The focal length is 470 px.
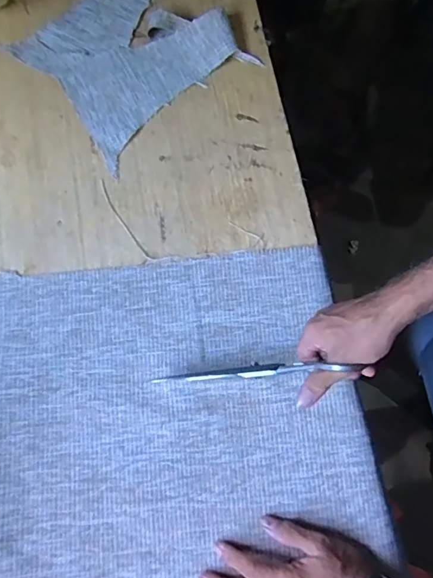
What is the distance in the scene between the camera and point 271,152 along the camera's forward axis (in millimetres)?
607

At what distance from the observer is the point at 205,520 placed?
0.552 m

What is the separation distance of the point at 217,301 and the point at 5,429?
28.6 cm

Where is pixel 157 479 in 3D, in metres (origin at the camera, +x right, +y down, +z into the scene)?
(-0.067, 0.214, 0.560)

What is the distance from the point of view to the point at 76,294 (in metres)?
0.592

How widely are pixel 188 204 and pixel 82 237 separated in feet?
0.470

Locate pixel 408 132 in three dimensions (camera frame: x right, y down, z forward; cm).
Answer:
(61.7, -50.5, 145.4)

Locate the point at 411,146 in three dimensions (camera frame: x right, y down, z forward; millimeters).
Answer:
(621, -457, 1450)

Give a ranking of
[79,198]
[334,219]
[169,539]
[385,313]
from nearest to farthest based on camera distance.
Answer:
1. [385,313]
2. [169,539]
3. [79,198]
4. [334,219]

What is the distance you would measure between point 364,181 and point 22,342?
1167 mm

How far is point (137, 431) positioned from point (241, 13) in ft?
1.899

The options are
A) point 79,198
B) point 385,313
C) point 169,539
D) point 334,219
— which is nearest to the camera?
point 385,313

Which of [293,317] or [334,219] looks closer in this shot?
[293,317]

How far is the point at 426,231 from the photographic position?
4.404 feet

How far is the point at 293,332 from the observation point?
57.4 cm

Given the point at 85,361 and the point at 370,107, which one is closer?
the point at 85,361

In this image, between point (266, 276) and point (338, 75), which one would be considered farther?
point (338, 75)

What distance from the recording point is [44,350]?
580mm

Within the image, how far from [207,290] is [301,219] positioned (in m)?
0.150

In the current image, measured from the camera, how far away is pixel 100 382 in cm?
57.6

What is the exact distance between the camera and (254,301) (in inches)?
22.97

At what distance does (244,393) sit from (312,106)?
45.80 inches

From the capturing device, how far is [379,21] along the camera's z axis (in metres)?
1.440
